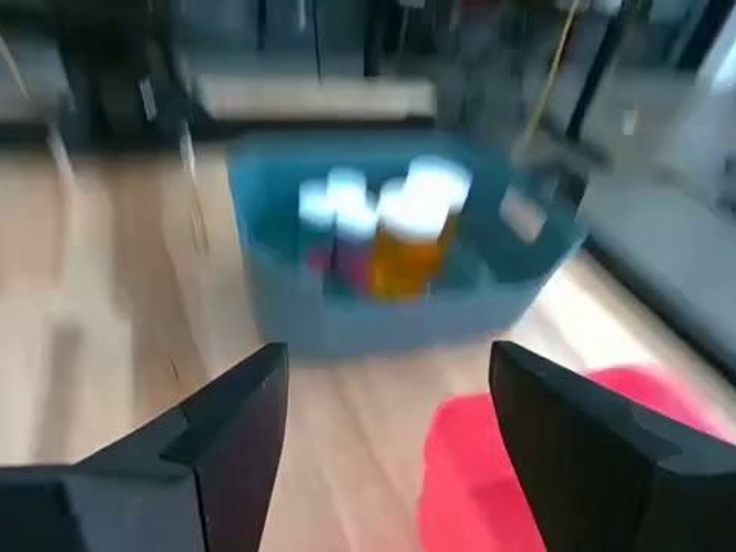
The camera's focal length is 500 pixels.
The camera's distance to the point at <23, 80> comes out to 49.6 centimeters.
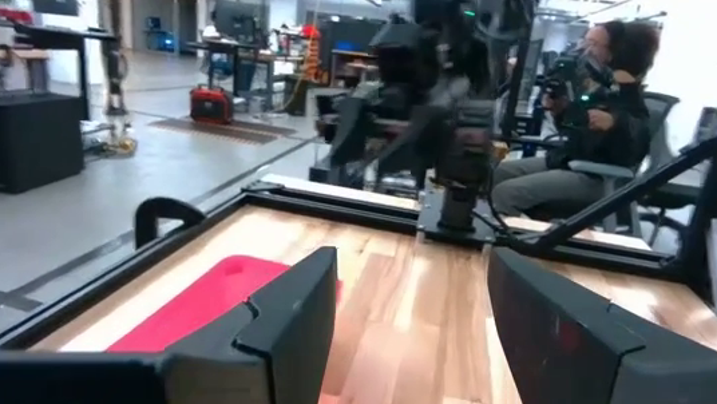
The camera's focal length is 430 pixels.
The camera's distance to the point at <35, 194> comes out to 295.5 centimeters.
